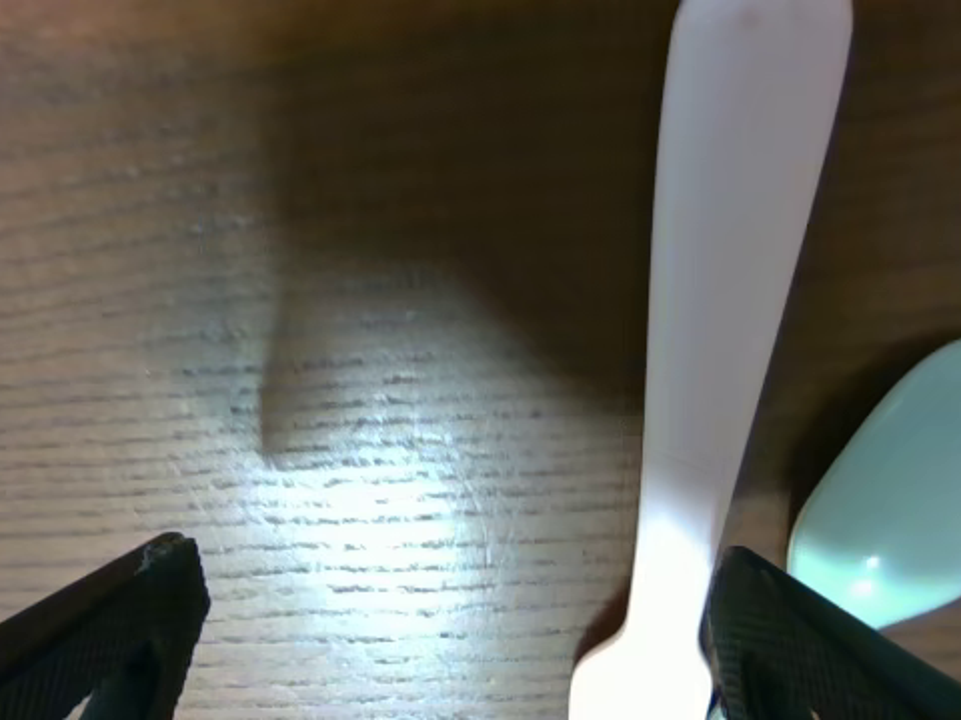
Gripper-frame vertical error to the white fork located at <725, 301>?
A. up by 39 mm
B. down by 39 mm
A
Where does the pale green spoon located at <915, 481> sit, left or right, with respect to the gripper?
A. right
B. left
A
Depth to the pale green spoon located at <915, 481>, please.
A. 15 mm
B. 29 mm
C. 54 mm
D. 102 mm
D
